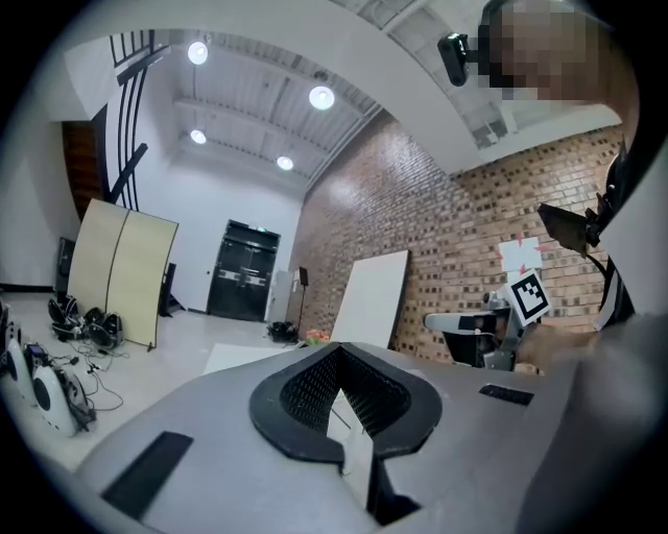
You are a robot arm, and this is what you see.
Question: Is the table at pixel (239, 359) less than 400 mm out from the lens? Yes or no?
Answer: no

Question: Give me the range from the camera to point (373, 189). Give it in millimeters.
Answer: 2405 mm

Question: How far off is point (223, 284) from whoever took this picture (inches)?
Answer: 178.4 in

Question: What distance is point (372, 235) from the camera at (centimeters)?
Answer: 219.1 cm

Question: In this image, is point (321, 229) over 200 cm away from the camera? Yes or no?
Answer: yes

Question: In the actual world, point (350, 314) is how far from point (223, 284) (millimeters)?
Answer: 4719 mm

